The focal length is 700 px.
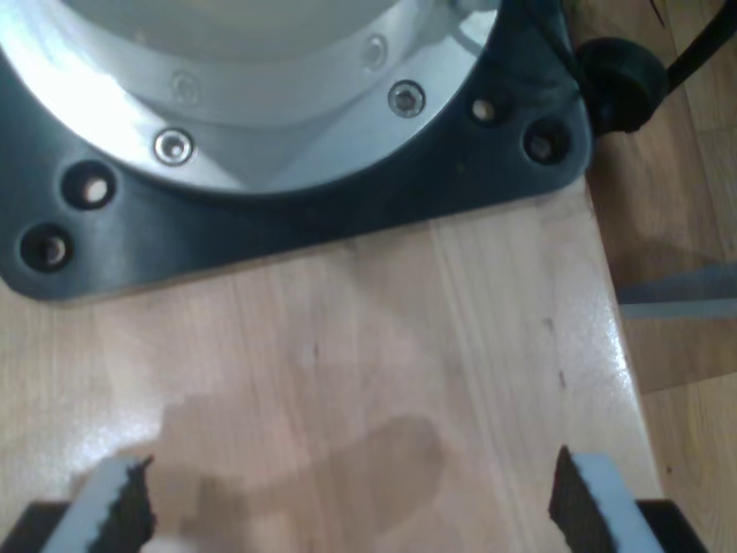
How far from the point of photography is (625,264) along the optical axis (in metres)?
1.006

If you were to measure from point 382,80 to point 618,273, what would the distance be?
953 mm

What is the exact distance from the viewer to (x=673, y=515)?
116mm

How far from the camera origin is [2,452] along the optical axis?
170 millimetres

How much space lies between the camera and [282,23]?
8.6 cm

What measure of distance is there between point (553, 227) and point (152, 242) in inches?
4.00

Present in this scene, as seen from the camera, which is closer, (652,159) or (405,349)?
(405,349)

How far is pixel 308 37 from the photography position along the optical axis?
0.092 m

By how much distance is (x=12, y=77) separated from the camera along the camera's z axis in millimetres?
157

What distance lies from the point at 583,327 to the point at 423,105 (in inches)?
2.83

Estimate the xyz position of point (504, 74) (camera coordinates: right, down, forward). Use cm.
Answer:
(3.1, -4.8, 16.5)

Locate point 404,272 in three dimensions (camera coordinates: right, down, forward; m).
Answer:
(0.009, -0.002, 0.180)

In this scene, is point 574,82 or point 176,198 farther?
point 574,82

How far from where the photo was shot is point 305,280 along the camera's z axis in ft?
0.584

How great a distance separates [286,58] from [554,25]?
11.0 cm

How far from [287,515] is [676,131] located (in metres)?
0.993

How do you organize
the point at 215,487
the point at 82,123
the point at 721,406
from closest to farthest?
1. the point at 82,123
2. the point at 215,487
3. the point at 721,406

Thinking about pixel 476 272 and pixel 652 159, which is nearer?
pixel 476 272

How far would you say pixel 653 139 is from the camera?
3.315ft

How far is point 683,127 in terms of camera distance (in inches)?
39.91

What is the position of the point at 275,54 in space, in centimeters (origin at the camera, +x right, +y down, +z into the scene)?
(-1.3, -3.1, 9.5)

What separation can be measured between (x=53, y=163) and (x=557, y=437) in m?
0.140

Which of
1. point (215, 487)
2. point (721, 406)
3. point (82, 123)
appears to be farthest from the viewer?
point (721, 406)
